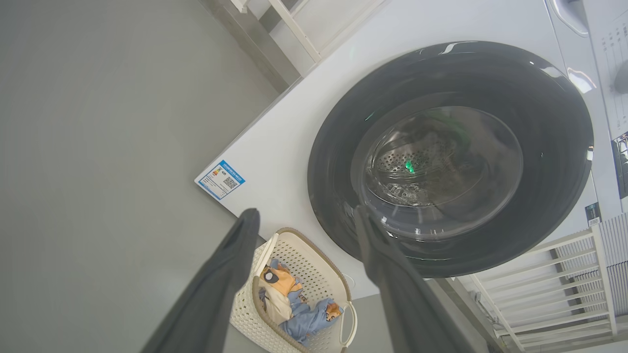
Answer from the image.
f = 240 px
The surface at [535, 207] — depth?

42.4cm.

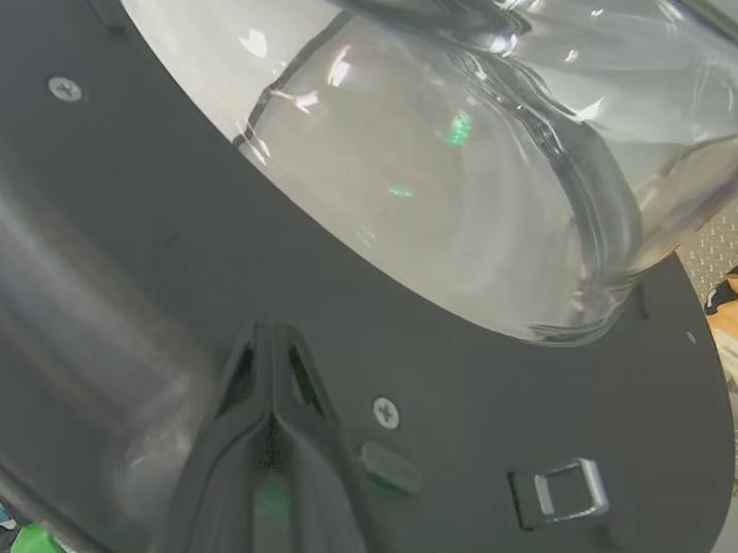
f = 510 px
The surface at [556, 368] — depth?

18.3cm.

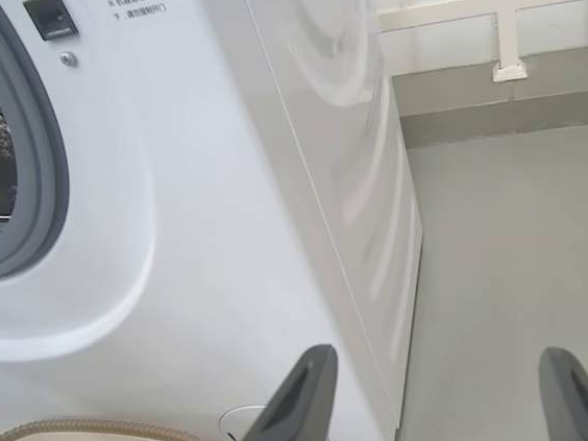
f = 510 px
The surface at [468, 114] — depth?

98.5cm.

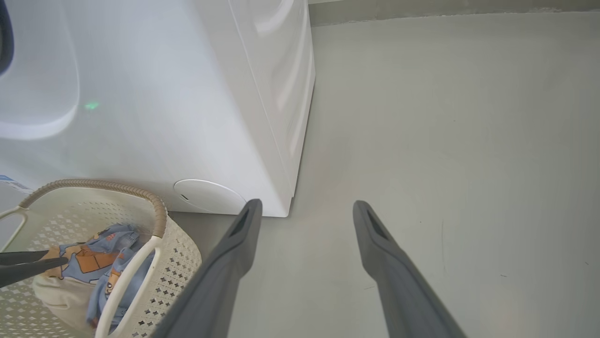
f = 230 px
The surface at [437, 116] — depth?

46.0cm.

